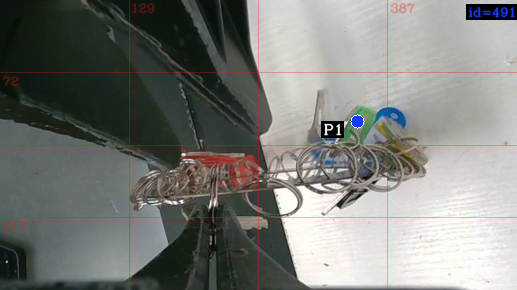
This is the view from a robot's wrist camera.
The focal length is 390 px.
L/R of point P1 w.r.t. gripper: right
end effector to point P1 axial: 13.0 centimeters
